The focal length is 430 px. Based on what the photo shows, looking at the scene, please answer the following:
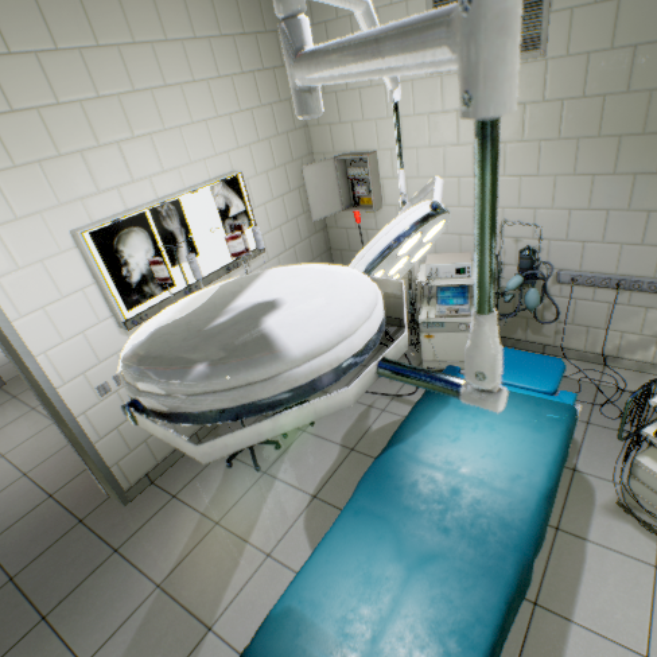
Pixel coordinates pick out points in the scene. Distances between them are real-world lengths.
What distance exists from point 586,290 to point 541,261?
1.53 feet

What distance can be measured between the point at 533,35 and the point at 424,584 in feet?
10.9

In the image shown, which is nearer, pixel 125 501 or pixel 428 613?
pixel 428 613

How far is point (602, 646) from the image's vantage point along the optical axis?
6.44 feet

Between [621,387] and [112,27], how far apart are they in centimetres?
441

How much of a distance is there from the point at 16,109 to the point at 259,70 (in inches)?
75.5

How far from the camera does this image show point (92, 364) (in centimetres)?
297

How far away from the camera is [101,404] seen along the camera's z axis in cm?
307

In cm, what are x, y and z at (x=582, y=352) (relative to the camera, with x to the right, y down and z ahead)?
(225, 22, 372)

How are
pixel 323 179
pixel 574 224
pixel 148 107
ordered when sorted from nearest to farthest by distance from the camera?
pixel 148 107, pixel 574 224, pixel 323 179

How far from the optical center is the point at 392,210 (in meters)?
4.17

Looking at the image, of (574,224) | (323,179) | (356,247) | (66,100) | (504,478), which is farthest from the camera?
(356,247)

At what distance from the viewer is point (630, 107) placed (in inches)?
109

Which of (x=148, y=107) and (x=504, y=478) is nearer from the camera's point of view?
(x=504, y=478)

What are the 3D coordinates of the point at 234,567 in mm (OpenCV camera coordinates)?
(-591, 1530, 2701)

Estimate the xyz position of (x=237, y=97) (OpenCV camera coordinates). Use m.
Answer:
(-0.72, -1.83, 3.57)

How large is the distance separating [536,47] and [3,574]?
16.7 feet

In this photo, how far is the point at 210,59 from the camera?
3330mm

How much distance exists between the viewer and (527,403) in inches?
88.1

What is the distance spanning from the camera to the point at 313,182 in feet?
13.3

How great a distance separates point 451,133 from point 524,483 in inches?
110

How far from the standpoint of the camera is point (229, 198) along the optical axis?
354 centimetres
